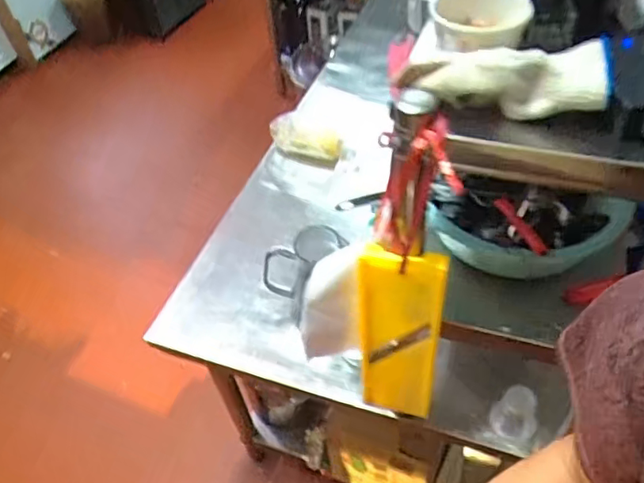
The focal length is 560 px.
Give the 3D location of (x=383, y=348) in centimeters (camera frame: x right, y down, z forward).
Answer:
(8.2, 14.2, 74.4)

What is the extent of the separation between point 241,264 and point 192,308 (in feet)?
0.458

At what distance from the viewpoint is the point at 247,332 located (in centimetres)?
107.4

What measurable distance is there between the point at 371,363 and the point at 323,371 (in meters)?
0.217

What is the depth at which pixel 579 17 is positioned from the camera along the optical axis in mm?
579

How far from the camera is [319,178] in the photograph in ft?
4.608

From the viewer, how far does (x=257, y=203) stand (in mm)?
1313

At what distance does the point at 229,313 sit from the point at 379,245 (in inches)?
22.07

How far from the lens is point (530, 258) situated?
667 millimetres

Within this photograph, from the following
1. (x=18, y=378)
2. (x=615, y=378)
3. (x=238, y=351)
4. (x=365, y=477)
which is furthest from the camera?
(x=18, y=378)

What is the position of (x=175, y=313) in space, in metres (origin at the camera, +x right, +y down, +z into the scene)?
(-0.285, 0.141, 1.098)

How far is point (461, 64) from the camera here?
525 millimetres

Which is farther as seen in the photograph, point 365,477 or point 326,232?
point 365,477

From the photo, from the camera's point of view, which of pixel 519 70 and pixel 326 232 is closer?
pixel 519 70

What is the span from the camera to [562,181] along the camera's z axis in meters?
0.528

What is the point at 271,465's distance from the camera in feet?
5.420

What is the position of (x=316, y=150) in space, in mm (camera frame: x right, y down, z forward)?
(-14, -223, 1374)

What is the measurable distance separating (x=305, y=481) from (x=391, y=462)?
1.536ft

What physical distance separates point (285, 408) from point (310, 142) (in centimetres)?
69.4

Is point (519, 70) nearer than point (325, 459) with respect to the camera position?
Yes

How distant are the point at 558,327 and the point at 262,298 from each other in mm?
588

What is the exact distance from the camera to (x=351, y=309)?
0.724m

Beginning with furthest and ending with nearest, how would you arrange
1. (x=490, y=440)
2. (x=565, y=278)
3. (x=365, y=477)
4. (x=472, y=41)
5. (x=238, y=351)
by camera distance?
(x=365, y=477) > (x=238, y=351) > (x=490, y=440) > (x=565, y=278) > (x=472, y=41)
